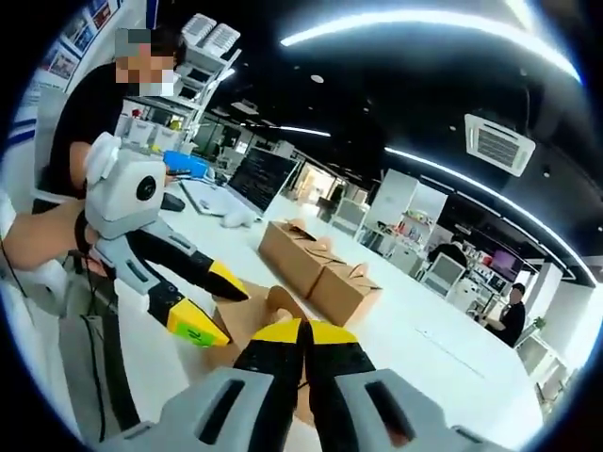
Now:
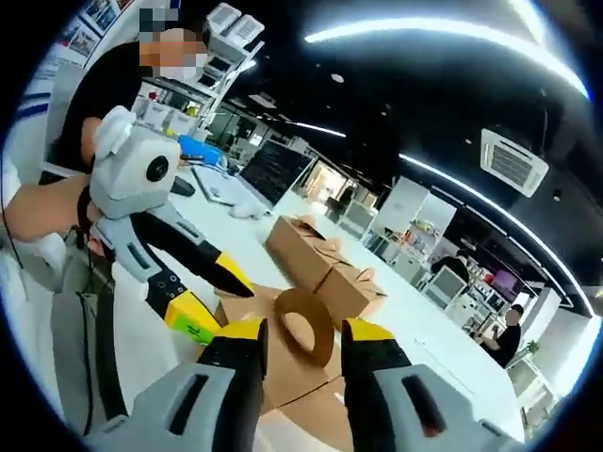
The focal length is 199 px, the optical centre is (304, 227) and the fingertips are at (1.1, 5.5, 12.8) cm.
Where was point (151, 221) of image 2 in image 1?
[145, 238]
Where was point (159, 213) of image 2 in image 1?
[152, 229]
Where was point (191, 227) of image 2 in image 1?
[183, 239]
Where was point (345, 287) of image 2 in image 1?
[339, 285]
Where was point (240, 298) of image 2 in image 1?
[236, 302]
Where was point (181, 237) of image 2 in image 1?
[174, 250]
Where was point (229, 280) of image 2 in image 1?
[224, 286]
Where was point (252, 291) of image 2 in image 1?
[247, 295]
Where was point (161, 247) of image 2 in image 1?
[157, 261]
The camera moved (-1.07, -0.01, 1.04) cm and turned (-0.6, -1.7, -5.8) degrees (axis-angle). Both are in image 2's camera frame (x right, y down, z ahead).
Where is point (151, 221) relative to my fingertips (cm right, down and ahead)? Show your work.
Match in image 1: (145, 238)
Lens distortion: too large to triangulate
Depth by eye ≈ 14.1 cm
Right of the camera ≈ -14.0 cm
Down from the camera ≈ -0.5 cm
Offset = (right, down, depth) - fingertips = (-14.0, -0.5, 14.1) - (1.1, 5.5, 12.8) = (-15.1, -6.0, 1.3) cm
Between the fingers? no
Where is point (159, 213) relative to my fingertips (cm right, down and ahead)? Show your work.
Match in image 1: (152, 229)
Lens distortion: too large to triangulate
Depth by eye ≈ 14.8 cm
Right of the camera ≈ -13.5 cm
Down from the camera ≈ -1.3 cm
Offset = (right, down, depth) - fingertips = (-13.5, -1.3, 14.8) - (1.1, 5.5, 12.8) = (-14.6, -6.8, 2.0) cm
Between the fingers? no
